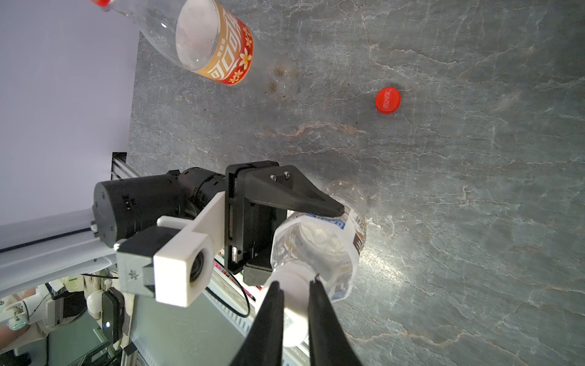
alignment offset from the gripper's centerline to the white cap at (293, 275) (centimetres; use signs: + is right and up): -0.1, +0.2
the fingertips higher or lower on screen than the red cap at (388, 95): lower
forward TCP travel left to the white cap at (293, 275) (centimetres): 0.8
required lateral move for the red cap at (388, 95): right
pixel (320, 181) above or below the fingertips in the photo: above
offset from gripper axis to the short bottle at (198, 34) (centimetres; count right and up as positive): -8.3, +11.1
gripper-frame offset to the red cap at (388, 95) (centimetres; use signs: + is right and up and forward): +11.4, +5.9, +20.6
